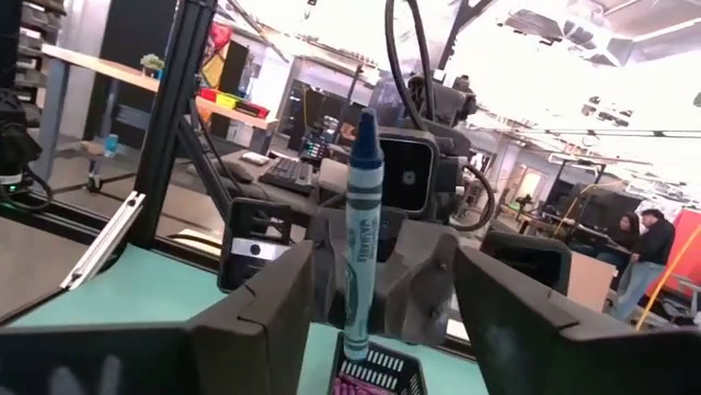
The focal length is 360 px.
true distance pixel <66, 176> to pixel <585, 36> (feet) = 16.3
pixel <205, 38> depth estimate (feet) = 1.6
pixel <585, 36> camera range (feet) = 12.0
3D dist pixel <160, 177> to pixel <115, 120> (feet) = 8.9
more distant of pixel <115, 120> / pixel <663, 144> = pixel <663, 144>
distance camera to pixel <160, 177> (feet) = 1.7
